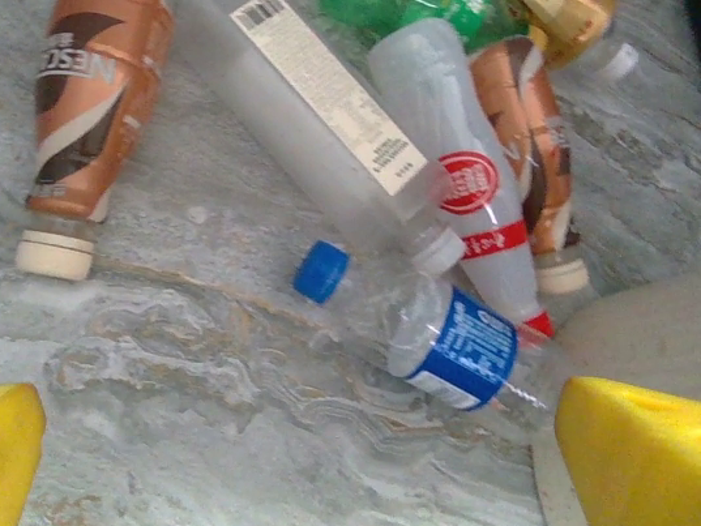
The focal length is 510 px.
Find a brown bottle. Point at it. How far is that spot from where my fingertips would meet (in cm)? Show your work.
Where the fingertips would meet: at (296, 410), depth ≈ 9.3 cm
Brown bottle: at (110, 30), depth ≈ 23.6 cm
Forward = object depth − fingertip depth = 23.6 − 9.3 = 14.3 cm
Right of the fingertips ≈ -8.5 cm
Down from the fingertips ≈ -12.2 cm
Straight-line distance = √(forward² + right² + down²) = √(14.3² + (-8.5)² + (-12.2)²) = 20.6 cm
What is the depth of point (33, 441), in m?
0.09
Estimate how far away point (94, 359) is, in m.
0.25
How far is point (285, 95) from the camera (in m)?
0.27
